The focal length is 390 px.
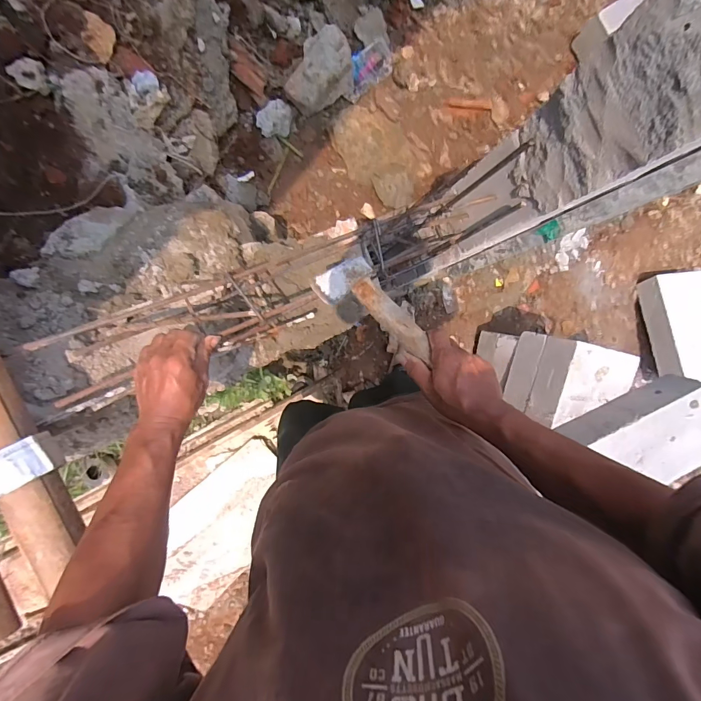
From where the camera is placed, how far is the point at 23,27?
61.5 centimetres

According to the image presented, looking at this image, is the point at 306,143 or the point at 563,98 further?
the point at 306,143

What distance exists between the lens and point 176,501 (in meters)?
1.157

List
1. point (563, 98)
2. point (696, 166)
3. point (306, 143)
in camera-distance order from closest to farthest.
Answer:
1. point (563, 98)
2. point (696, 166)
3. point (306, 143)

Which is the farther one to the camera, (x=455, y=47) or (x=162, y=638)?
(x=455, y=47)

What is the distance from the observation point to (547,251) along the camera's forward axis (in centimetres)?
131.5

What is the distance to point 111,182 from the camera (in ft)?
2.285

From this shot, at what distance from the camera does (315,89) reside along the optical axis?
0.909 meters

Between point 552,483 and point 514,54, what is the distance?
3.932 feet

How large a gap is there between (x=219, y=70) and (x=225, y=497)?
1.101 m

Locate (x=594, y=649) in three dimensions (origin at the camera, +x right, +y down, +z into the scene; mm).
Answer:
(98, 120, 155)

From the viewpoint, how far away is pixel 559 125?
36.2 centimetres

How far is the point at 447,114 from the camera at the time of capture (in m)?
1.075

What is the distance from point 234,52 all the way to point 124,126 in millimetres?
326

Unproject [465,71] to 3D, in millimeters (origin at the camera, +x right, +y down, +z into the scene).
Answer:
(312, -758, 1054)

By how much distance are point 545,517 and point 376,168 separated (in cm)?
96.2

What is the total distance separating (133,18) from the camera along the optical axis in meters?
0.707

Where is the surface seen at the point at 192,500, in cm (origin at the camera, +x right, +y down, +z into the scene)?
(-48.0, 45.6, 116.7)

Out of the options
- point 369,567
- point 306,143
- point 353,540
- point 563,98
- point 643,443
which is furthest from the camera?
point 306,143

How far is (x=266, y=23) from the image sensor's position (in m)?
0.894

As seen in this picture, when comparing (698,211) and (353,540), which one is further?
(698,211)

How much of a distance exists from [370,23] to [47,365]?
1069mm

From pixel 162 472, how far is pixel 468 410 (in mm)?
320
